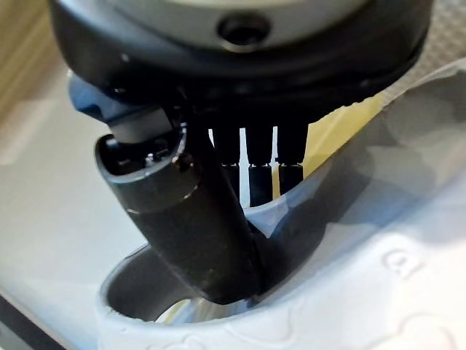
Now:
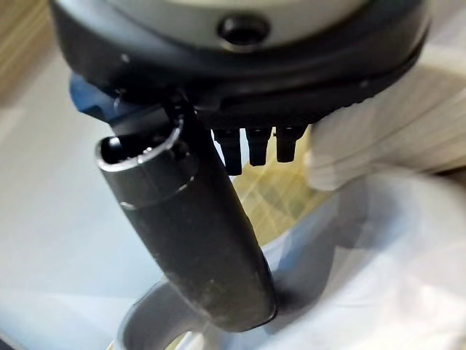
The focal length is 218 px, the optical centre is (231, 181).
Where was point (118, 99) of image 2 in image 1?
on the gripper
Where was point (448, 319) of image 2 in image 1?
out of view
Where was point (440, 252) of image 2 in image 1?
out of view
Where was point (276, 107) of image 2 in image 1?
on the gripper
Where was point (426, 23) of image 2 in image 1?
on the gripper
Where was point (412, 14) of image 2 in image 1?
on the gripper
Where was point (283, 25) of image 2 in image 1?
on the gripper
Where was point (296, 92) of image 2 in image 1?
on the gripper
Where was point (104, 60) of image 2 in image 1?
on the gripper
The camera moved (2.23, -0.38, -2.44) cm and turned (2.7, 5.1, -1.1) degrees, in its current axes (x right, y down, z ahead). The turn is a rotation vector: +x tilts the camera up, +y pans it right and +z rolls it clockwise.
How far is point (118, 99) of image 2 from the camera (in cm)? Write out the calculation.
Same point in image 1: it moves with the camera, so can't triangulate
Estimated depth ≈ 5.7 cm
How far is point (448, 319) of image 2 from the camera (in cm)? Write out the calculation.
Same point in image 1: out of view, so can't triangulate
Estimated depth ≈ 6.0 cm
